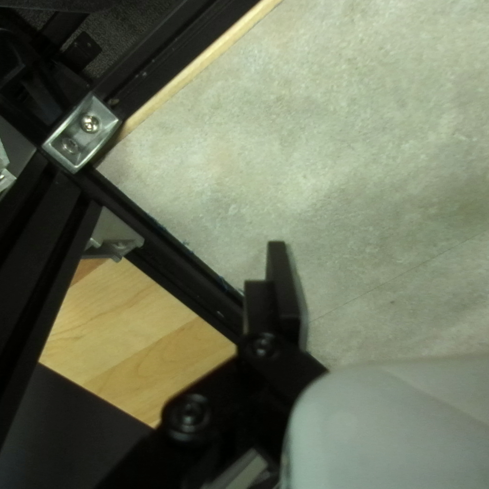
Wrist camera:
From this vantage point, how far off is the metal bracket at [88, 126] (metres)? 0.229 metres.
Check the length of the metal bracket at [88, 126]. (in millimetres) 34 millimetres.
